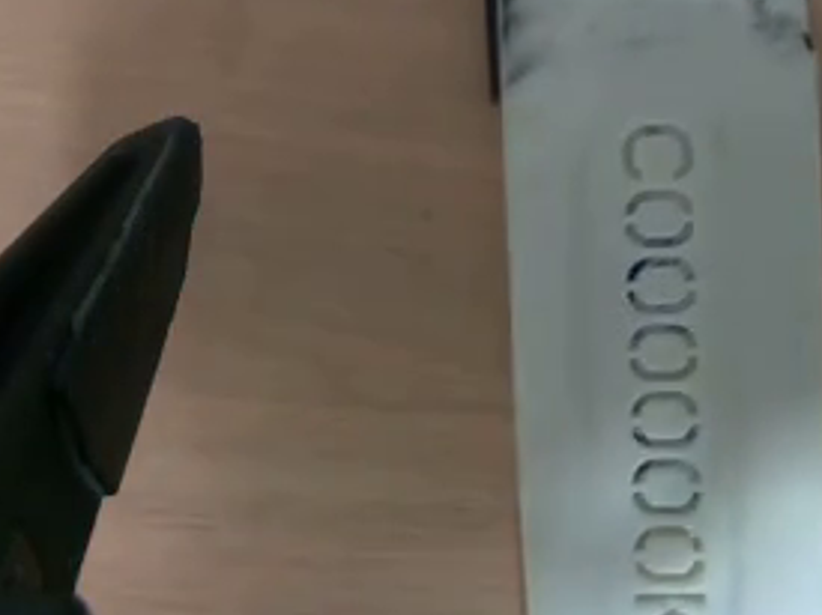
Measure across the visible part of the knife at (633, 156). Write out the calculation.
True span ≈ 4.5 cm
Edges: (502, 156), (819, 157)
Span in pixels = √((819 - 502)² + (157 - 156)²) = 317 px
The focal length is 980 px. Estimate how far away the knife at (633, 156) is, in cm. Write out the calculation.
Distance = focal length · true span / span in pixels = 980 · 4.5 / 317 = 13.9 cm
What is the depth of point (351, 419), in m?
0.144
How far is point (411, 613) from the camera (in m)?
0.141
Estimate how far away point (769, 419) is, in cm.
13.6
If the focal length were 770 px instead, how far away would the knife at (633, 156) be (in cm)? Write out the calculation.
Distance = focal length · true span / span in pixels = 770 · 4.5 / 317 = 10.9 cm
